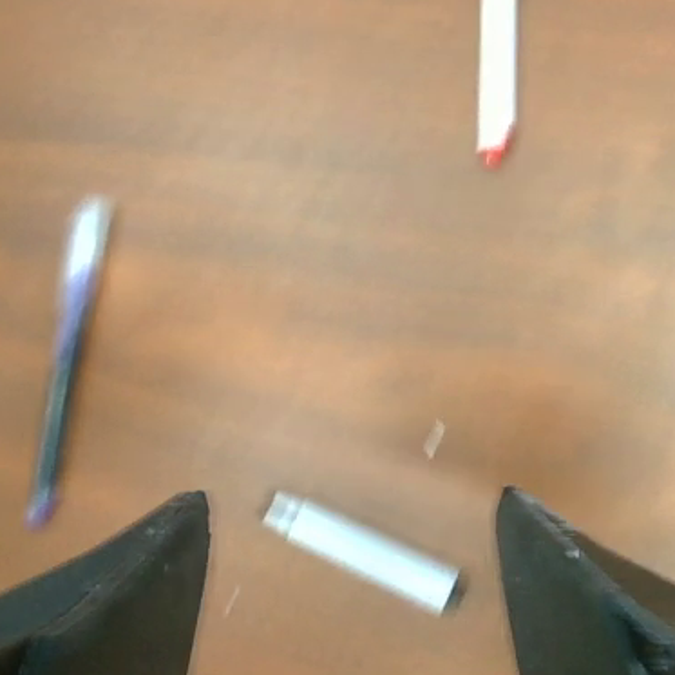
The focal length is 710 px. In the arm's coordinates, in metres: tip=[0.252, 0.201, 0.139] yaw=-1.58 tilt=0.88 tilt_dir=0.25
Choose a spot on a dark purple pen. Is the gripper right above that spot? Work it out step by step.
Dark purple pen: pixel (91, 221)
Spot straight below the gripper: (449, 457)
Error right in the image ≈ -0.148 m
Error up in the image ≈ 0.095 m
Image right, in the arm's axes = (cos(yaw), sin(yaw)) = (cos(-1.58), sin(-1.58)) = (-0.009, -1.000)
Image up, in the arm's axes = (-sin(yaw), cos(yaw)) = (1.000, -0.009)
Move = error right · image right + error up · image up = -0.148 · (-0.009, -1.000) + 0.095 · (1.000, -0.009) = (0.096, 0.147) m
Target = tip + move = (0.252, 0.201) + (0.096, 0.147) = (0.348, 0.348) m
Distance to move = √(0.096² + 0.147²) = 0.176 m
Lined up (within 0.02 m)? 0.176 ≥ 0.02, so no
